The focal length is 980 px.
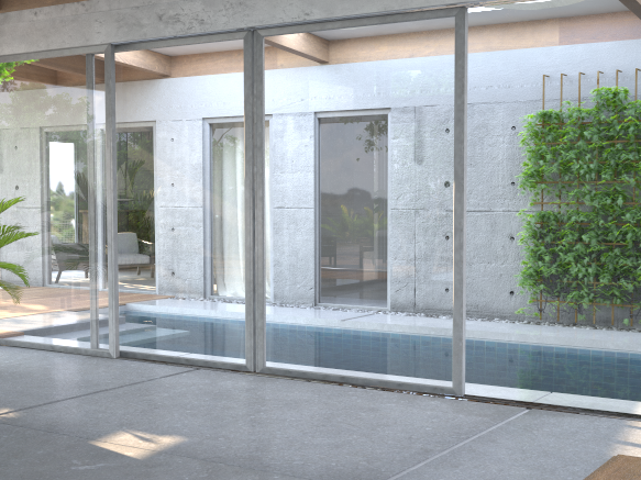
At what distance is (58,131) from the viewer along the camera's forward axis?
888 centimetres

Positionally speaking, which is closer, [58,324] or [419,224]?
[419,224]

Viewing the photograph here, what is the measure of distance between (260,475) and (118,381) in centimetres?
285

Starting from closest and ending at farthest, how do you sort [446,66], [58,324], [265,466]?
[265,466], [446,66], [58,324]

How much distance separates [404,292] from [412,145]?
1.07m

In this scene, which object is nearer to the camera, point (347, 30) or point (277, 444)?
point (277, 444)

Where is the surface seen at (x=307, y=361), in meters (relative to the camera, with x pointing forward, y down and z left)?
(7.59, 0.95, 0.10)

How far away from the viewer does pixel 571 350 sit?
30.5 feet

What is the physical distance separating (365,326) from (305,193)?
1135 millimetres

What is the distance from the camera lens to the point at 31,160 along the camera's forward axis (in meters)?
9.10

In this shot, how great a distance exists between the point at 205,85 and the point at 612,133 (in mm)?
4486

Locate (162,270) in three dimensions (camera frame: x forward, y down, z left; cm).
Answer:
(838, 26, 135)

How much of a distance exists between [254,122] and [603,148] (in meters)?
4.42

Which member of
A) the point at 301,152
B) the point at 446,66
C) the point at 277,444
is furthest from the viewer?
the point at 301,152

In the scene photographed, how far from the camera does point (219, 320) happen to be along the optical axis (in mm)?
8063

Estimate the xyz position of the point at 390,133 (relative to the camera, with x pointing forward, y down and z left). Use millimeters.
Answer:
(7111, -777, -514)

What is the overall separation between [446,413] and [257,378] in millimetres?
1839

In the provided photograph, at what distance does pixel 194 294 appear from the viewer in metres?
8.20

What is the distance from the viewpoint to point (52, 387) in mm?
7316

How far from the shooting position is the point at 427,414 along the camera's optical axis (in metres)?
6.32

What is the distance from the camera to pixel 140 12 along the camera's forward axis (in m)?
8.21

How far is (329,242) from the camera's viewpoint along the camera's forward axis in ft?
24.4

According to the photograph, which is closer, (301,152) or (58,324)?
(301,152)
